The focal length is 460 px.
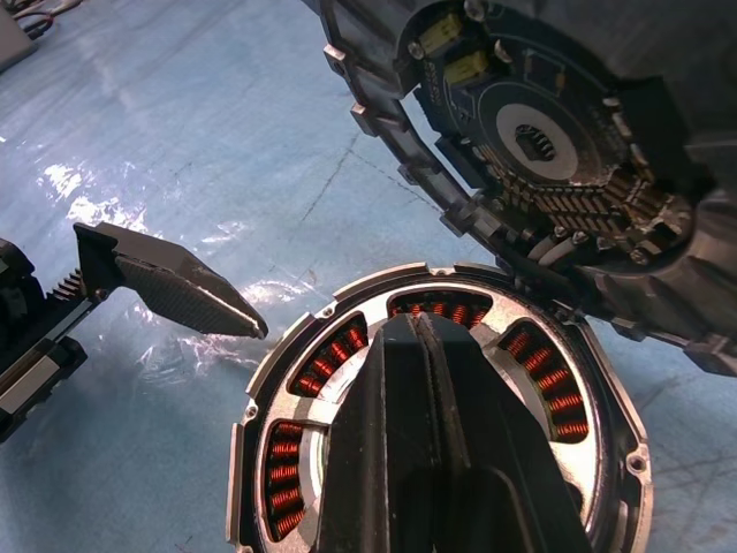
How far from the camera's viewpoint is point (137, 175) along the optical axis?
0.294 m

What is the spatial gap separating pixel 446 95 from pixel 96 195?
28.7 centimetres

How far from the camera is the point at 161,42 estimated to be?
1.414ft

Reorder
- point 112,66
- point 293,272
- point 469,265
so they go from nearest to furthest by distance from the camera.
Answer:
point 469,265
point 293,272
point 112,66

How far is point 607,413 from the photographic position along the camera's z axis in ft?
0.304

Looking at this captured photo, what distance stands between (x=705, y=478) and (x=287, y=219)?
18.0cm

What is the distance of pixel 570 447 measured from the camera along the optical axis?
0.090 m

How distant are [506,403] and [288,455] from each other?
6.6 centimetres

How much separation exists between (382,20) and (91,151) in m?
0.339

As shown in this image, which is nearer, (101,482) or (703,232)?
(703,232)

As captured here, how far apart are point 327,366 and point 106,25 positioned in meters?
0.587

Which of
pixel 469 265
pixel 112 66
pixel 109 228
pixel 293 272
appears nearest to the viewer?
pixel 469 265

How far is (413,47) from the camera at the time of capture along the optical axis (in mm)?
78

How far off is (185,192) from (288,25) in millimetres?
185

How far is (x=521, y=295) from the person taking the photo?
0.109 m

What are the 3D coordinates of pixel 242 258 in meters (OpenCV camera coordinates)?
(-0.056, -0.009, 0.214)

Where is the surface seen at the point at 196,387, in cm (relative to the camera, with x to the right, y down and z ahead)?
(-6.5, 4.3, 17.8)

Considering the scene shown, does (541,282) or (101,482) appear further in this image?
(101,482)

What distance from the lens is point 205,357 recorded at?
0.185 metres

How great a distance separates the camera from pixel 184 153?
0.291 meters

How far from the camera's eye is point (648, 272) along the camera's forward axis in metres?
0.074

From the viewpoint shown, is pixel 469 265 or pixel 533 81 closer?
pixel 533 81

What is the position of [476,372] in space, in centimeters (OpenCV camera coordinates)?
(1.9, 1.6, 7.5)
